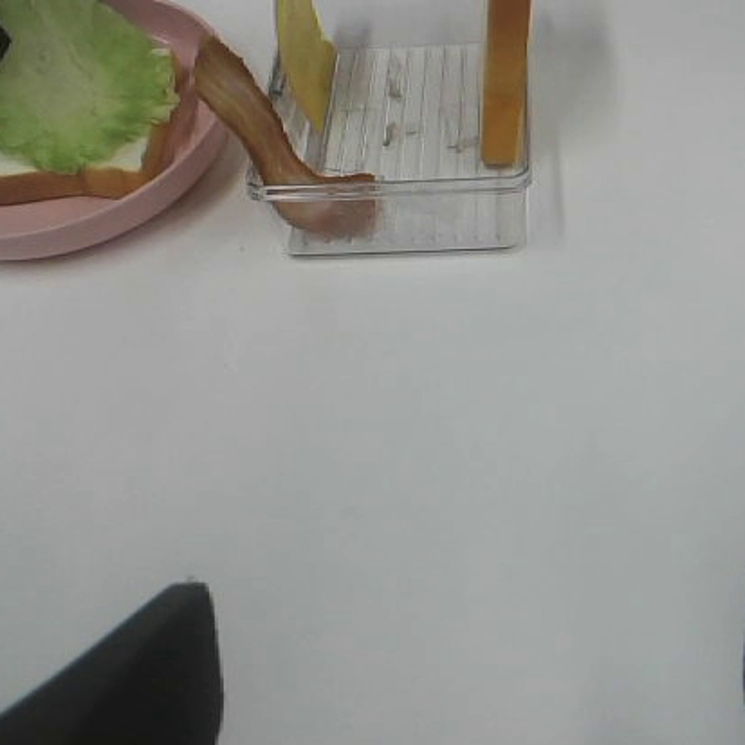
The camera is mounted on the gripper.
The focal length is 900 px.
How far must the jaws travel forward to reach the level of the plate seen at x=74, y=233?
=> 34.0 centimeters
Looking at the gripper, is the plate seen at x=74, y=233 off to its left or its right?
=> left
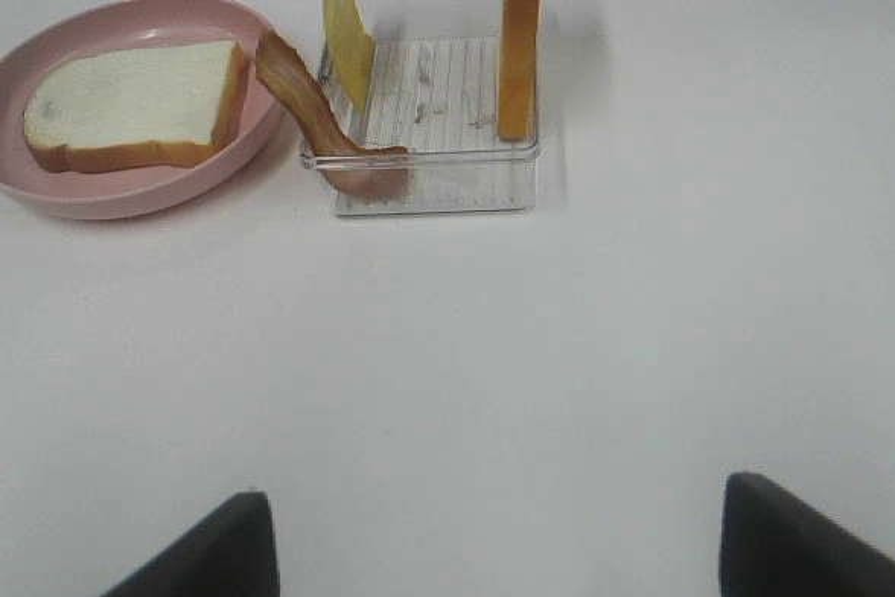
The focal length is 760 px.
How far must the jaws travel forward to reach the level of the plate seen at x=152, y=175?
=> 37.7 centimeters
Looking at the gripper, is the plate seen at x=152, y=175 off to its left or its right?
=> left
